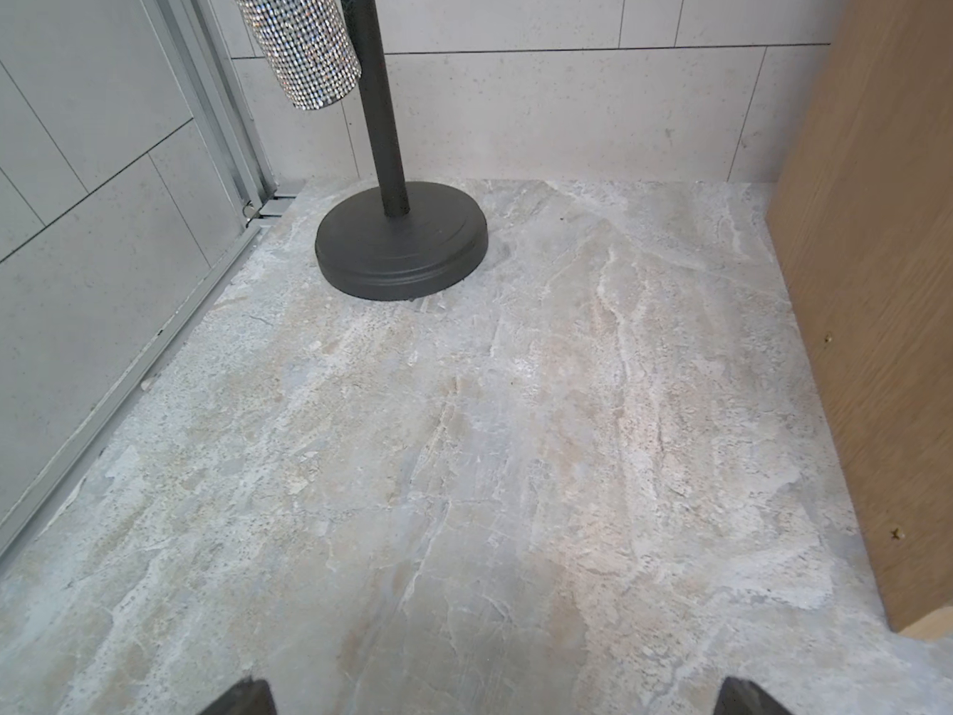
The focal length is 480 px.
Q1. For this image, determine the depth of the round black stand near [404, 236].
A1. 29.6 centimeters

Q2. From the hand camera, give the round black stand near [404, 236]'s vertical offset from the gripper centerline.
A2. Up 5.1 centimeters

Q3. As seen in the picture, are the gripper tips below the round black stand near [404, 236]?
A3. Yes

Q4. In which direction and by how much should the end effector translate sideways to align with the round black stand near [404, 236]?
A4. Left 5.8 centimeters

